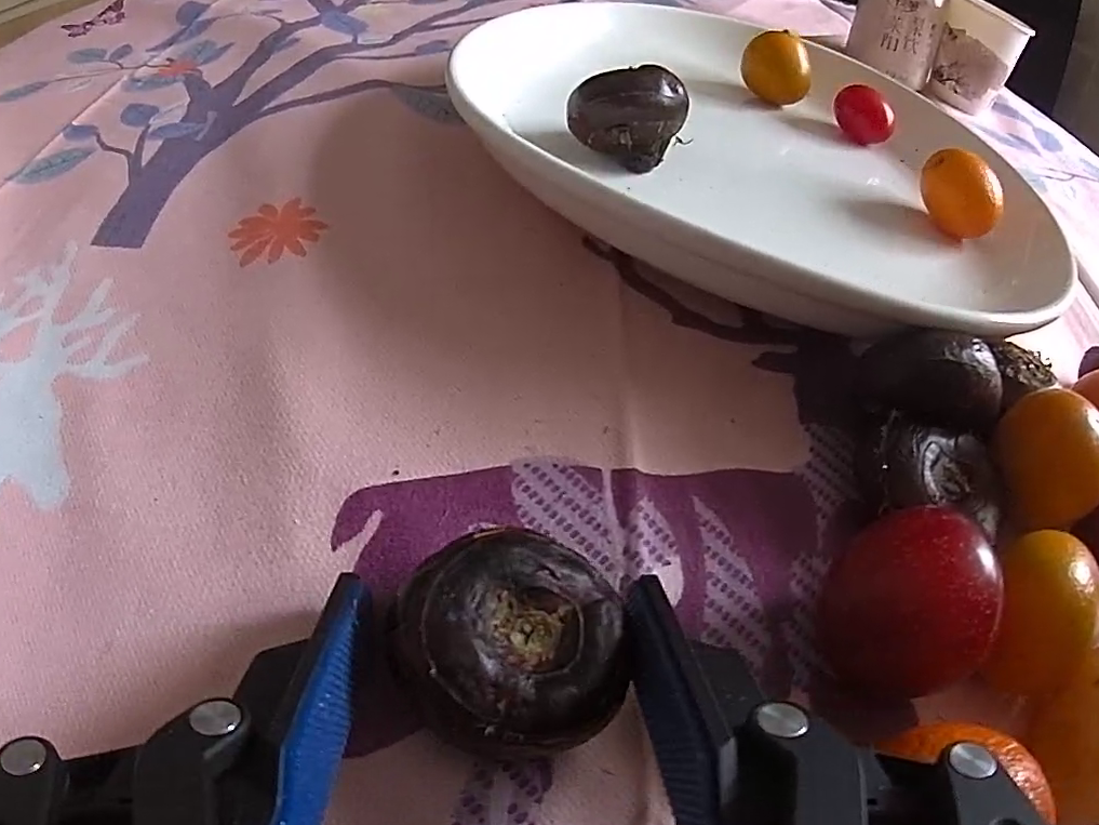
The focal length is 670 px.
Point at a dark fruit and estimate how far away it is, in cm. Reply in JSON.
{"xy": [507, 653], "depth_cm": 10.2}
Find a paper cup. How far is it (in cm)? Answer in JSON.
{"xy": [981, 43], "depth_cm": 30.6}
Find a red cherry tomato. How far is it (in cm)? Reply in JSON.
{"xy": [861, 111], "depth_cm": 25.2}
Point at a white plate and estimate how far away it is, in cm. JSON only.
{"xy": [802, 224], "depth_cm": 21.0}
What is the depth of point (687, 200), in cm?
21.0
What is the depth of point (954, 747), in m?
0.06
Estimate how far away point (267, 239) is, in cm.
19.8
